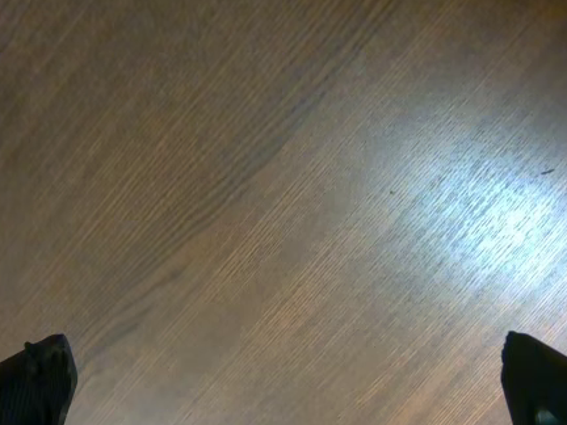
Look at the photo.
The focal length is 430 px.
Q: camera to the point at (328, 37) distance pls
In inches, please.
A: It's about 10.8 inches away.
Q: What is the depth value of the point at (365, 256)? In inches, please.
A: It's about 12.5 inches away.
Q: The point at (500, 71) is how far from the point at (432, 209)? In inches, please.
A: Approximately 4.2 inches.
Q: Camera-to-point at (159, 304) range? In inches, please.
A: Roughly 12.0 inches from the viewpoint.
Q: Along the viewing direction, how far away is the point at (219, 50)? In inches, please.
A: 10.5 inches from the camera.
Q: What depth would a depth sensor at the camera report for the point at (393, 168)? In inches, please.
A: I'd estimate 11.9 inches.
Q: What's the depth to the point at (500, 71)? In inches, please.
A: It's roughly 11.7 inches from the lens.
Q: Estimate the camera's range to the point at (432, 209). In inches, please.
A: Roughly 12.4 inches.
